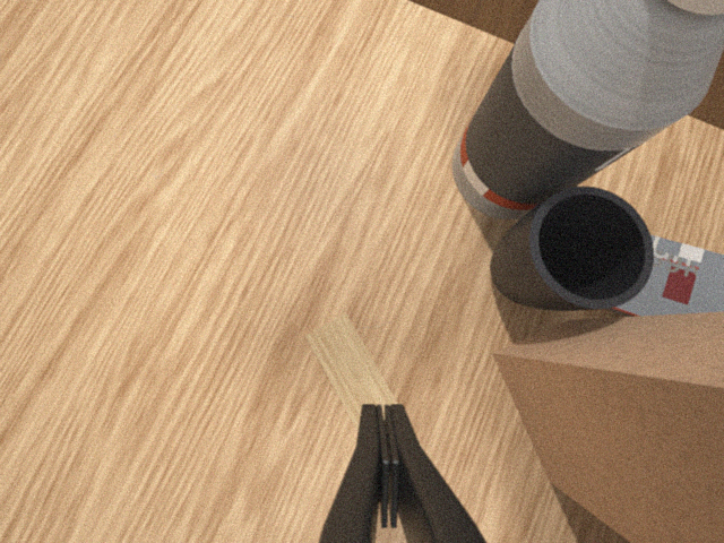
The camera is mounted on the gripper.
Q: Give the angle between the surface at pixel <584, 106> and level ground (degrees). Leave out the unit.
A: 55
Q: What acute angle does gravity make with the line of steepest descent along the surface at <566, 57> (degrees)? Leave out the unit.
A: 35
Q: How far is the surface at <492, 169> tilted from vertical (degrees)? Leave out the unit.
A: 0
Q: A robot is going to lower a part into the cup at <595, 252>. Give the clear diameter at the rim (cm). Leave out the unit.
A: 4
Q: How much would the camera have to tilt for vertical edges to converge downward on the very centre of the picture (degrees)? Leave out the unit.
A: 10
